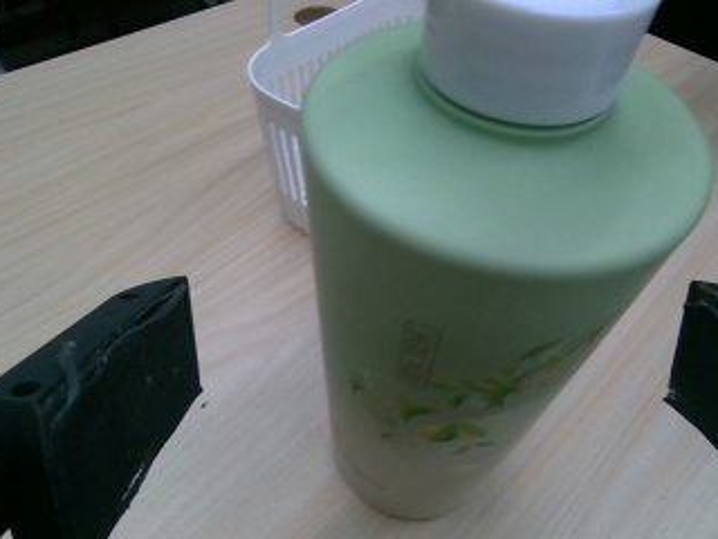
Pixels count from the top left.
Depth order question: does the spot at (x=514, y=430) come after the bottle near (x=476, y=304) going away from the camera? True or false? True
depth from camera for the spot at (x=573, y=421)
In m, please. 0.241 meters
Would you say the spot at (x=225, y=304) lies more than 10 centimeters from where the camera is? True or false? True
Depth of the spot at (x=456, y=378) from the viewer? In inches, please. 4.0 inches
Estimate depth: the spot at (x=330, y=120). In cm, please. 9.3 centimeters
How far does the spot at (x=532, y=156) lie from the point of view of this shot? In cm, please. 8.6 centimeters
